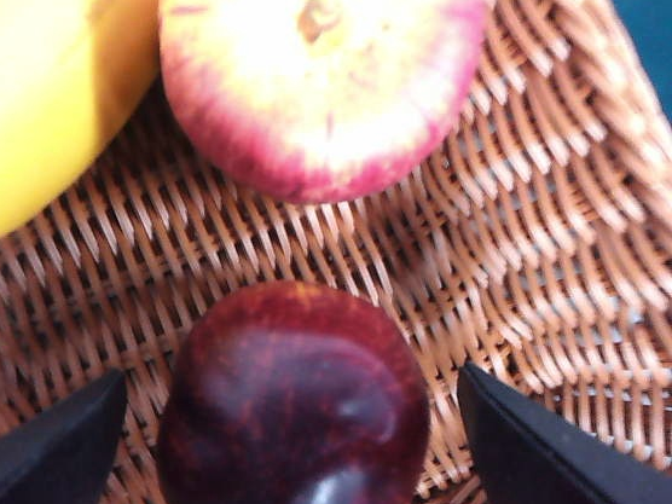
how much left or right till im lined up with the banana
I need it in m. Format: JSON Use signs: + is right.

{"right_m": -0.056}

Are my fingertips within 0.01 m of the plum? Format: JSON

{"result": false}

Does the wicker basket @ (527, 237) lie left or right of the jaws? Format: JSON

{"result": "right"}

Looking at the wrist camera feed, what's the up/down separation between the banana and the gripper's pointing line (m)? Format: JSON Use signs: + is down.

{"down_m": -0.060}

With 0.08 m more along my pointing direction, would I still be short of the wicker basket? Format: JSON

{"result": false}

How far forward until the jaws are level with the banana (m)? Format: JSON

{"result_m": 0.006}

